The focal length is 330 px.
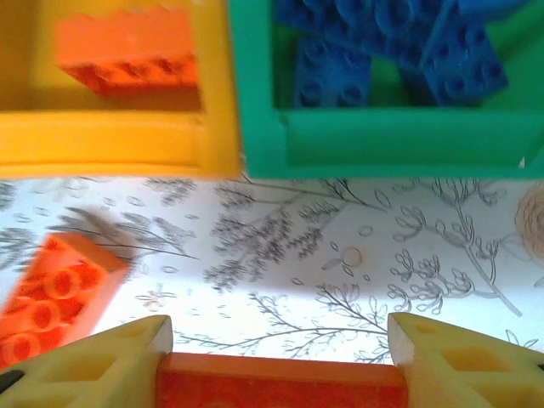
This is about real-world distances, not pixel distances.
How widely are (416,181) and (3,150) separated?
17.3 centimetres

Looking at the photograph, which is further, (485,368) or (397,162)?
(397,162)

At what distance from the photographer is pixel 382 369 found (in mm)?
77

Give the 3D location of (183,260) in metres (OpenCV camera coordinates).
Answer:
(-0.044, 0.027, 0.159)

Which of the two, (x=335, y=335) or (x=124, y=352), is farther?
(x=335, y=335)

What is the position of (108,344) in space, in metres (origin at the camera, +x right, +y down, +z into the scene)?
(-0.037, 0.031, 0.073)

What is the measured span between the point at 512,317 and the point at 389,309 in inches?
2.19

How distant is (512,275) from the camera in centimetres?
15.1

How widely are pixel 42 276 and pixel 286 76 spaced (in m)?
0.137

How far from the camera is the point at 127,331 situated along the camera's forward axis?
0.080 m

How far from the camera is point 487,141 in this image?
11.7 centimetres

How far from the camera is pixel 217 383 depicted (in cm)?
7.2

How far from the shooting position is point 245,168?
0.422 ft

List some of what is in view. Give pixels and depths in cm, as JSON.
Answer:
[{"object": "green plastic bin", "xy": [382, 153], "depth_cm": 12.1}, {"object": "red-orange plastic brick", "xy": [280, 384], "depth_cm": 7.2}]

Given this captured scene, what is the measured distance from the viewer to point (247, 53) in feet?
0.307

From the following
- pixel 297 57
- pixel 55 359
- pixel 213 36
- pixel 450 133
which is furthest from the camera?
pixel 297 57

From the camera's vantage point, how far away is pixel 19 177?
0.132m

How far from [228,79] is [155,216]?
87 mm
